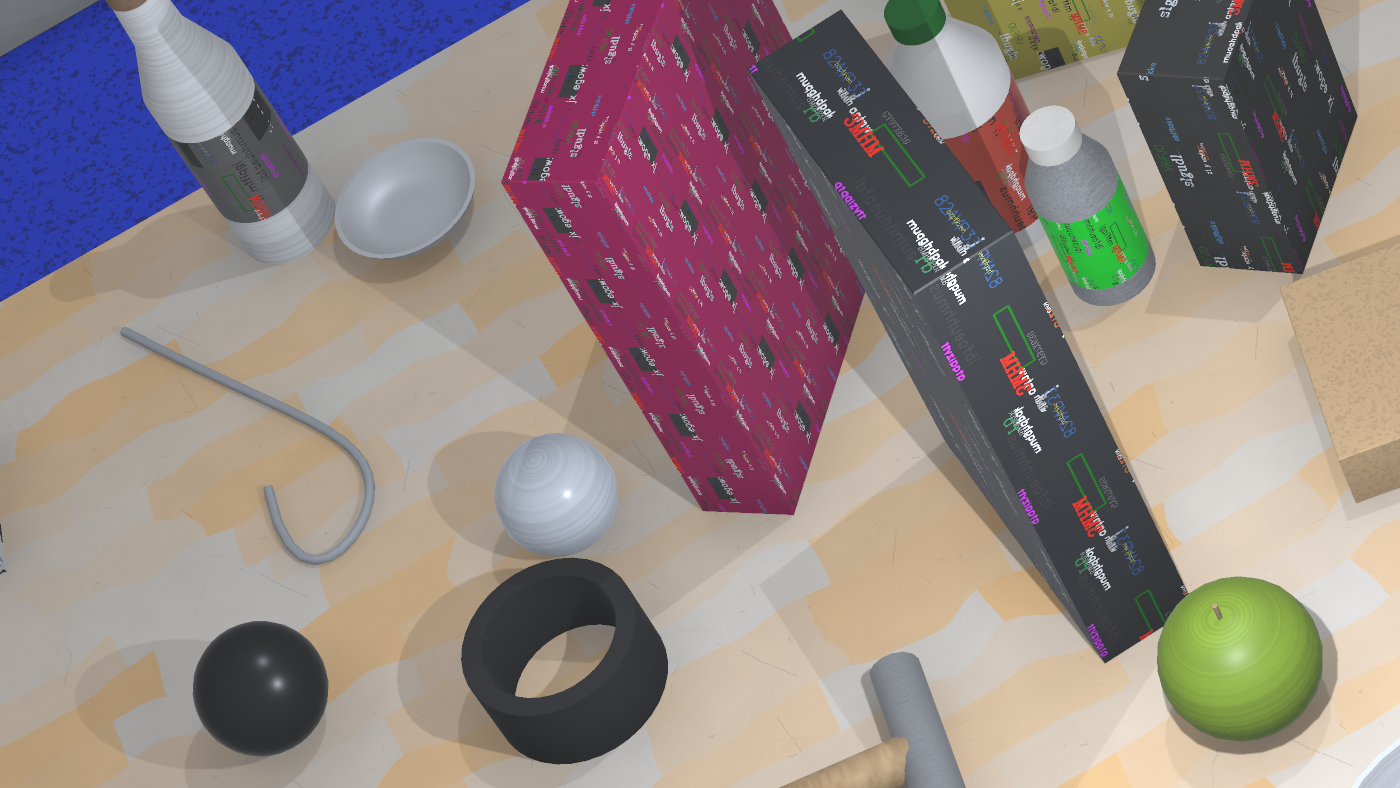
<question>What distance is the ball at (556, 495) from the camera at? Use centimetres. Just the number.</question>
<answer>237</answer>
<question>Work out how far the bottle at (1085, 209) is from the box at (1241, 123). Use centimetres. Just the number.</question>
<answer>11</answer>
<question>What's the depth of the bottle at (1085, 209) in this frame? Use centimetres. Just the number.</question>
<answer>233</answer>
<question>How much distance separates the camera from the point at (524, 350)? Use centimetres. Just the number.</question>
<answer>252</answer>
